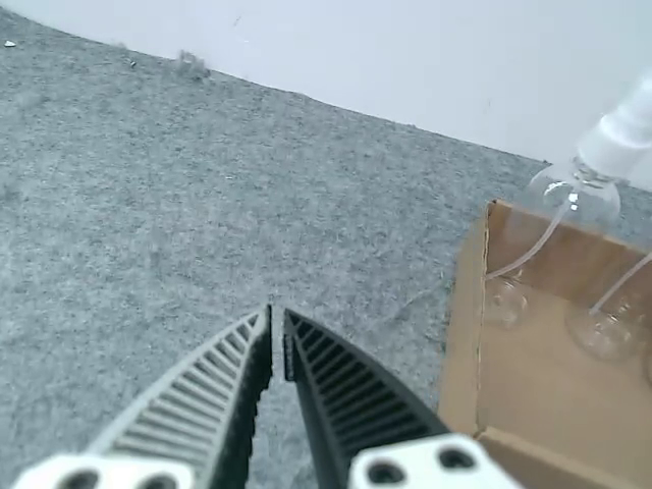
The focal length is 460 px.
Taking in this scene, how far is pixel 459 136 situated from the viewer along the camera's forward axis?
42.8 centimetres

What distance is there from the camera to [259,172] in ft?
1.092

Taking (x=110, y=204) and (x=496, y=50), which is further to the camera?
(x=496, y=50)

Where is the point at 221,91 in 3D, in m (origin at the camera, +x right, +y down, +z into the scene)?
(-0.090, -0.136, 0.401)

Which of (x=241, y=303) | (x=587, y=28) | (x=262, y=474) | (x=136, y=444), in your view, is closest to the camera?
(x=136, y=444)

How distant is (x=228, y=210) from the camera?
0.987 ft

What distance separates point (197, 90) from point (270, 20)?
0.085m

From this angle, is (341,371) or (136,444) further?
(341,371)

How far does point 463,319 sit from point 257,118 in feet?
0.784

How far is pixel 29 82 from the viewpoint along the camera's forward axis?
1.185 feet

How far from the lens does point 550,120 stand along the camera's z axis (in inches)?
15.92

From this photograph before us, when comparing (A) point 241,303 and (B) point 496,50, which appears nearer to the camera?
(A) point 241,303

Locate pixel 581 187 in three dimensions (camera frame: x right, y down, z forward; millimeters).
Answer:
(119, -28, 214)

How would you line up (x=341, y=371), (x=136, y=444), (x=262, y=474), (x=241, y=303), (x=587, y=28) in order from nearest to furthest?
(x=136, y=444) → (x=341, y=371) → (x=262, y=474) → (x=241, y=303) → (x=587, y=28)

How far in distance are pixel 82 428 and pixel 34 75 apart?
304mm

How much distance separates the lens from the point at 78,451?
189 mm

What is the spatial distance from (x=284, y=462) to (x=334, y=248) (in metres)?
0.135

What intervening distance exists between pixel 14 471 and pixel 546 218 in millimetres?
268

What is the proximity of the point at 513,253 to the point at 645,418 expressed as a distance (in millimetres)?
111

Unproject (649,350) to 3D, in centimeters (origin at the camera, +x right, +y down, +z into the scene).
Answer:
(19.7, 6.3, 27.9)

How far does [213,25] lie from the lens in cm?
40.3

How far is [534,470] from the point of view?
165mm

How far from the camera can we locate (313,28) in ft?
1.271
